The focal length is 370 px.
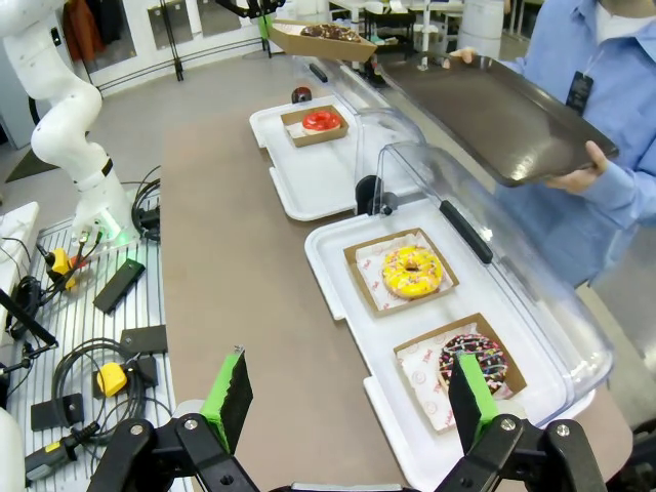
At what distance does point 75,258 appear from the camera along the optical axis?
2.603 feet

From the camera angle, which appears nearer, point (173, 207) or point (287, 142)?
point (173, 207)

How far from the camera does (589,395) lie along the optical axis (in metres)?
0.409

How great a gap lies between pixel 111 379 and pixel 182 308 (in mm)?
234

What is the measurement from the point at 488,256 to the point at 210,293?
0.432 metres

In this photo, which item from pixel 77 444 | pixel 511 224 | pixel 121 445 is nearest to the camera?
pixel 121 445

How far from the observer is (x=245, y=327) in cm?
54.4

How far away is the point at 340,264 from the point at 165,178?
0.500 meters

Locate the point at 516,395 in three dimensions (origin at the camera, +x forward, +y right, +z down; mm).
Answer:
(417, 244, 182)

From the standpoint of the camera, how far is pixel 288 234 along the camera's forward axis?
0.665 m

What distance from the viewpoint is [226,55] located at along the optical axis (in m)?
3.839

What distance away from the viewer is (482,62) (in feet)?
1.960

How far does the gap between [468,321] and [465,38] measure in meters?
3.195

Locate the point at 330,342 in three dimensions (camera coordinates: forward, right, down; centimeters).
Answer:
(52.0, 0.3, 12.5)

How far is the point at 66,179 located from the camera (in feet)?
8.093

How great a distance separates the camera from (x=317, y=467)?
0.406 meters

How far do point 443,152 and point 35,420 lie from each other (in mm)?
928

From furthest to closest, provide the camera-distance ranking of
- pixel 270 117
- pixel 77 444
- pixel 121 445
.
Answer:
pixel 270 117, pixel 77 444, pixel 121 445

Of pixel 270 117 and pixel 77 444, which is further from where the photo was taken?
pixel 270 117

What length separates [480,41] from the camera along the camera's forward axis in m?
2.666

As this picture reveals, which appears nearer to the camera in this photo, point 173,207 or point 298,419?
point 298,419

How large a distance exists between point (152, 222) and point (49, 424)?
1.863 feet

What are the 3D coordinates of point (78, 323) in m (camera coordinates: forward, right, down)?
(0.726, -0.590, 0.160)
